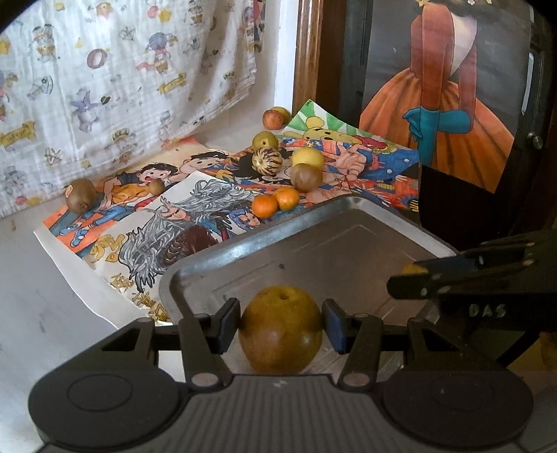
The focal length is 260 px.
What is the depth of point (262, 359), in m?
0.114
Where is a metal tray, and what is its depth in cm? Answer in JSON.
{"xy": [348, 213], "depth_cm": 35.3}
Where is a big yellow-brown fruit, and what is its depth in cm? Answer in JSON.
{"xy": [280, 348], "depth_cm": 11.1}
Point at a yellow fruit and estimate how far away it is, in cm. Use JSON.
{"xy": [307, 157], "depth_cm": 42.4}
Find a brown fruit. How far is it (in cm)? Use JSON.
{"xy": [306, 177], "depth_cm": 38.4}
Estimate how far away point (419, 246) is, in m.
0.299
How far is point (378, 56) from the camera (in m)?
0.691
